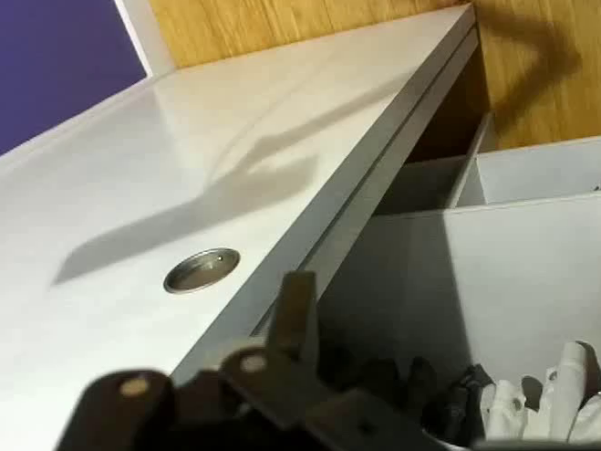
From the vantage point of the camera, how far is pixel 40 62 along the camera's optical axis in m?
1.295

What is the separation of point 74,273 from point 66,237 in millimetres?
112

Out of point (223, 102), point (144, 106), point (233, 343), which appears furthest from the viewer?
point (144, 106)

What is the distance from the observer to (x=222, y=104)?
1062 mm

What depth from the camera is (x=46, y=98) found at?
1.301 m

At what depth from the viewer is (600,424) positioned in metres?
0.775

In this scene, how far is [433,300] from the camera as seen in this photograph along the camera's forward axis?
105.7cm

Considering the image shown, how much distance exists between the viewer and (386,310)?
3.631 feet

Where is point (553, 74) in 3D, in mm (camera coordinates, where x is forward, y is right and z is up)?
(1199, 468, 280)

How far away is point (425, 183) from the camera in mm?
1161

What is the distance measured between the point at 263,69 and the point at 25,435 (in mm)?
896

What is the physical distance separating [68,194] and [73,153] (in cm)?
22.9

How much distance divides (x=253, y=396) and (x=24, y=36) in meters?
1.311

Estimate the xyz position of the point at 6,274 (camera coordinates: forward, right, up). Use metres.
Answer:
(0.691, -0.286, -0.048)

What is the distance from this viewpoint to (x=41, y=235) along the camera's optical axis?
2.520 ft

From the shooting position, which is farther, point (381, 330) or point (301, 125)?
point (381, 330)

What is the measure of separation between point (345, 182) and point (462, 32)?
587 mm

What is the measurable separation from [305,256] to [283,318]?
438mm

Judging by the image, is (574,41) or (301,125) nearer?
(301,125)

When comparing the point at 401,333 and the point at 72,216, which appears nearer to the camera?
the point at 72,216

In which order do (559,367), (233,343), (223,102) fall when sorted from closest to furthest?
(233,343) < (559,367) < (223,102)

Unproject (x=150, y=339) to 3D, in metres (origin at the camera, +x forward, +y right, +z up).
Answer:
(0.471, -0.101, -0.078)

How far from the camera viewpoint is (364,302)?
1.116m
